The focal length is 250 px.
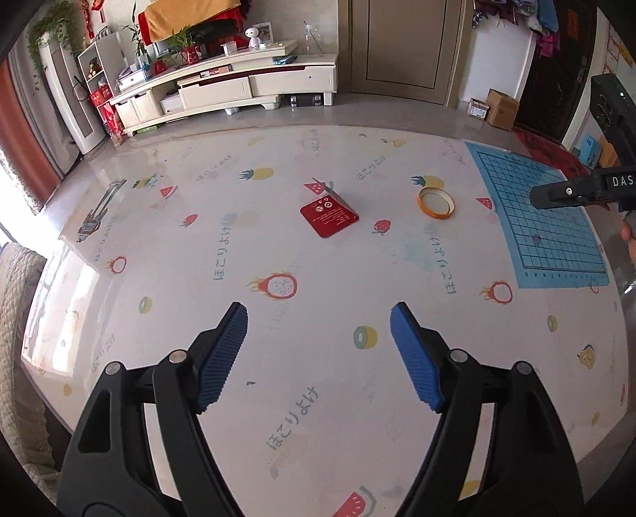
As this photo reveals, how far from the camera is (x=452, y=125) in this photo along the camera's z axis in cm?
135.9

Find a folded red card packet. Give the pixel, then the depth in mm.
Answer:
(329, 214), 335 mm

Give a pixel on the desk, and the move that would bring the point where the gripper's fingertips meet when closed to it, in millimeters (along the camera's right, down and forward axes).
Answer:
(318,397), offset (-1, 113, 79)

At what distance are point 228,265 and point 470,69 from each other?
6.843 ft

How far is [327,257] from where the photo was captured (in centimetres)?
29.8

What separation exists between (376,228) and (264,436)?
0.283 m

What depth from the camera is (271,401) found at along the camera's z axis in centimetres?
20.8

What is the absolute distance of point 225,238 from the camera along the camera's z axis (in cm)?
32.2

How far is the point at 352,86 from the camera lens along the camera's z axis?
1.562m

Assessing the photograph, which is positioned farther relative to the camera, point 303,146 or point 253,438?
point 303,146

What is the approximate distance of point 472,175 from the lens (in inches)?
14.96

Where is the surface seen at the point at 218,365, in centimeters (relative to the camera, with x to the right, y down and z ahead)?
(-3.8, 4.3, 7.8)

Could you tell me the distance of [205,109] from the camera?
144.5 centimetres

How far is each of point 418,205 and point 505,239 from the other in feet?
0.506

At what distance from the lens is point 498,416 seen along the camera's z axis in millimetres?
53

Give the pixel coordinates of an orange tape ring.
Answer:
[436, 203]

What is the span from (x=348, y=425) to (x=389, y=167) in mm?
377

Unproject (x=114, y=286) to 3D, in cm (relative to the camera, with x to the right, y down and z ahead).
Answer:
(-32.2, 6.0, 28.2)

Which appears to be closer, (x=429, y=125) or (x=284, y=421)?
(x=284, y=421)

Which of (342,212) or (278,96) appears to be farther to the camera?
(278,96)
